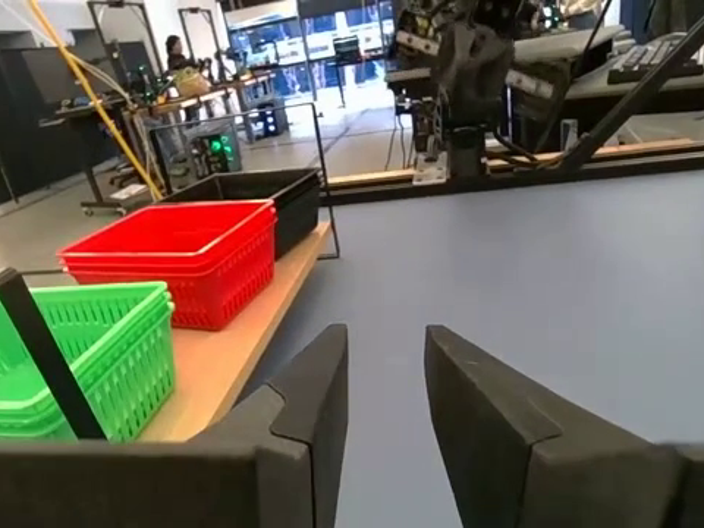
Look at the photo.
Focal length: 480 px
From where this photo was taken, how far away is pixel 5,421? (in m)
0.198 meters.
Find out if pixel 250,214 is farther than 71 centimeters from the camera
Nope.
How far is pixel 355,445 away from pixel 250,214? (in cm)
21.6 centimeters.
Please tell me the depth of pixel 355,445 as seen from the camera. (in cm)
30.2 centimeters.
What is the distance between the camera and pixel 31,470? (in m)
0.035 meters.
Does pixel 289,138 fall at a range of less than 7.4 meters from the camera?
Yep.
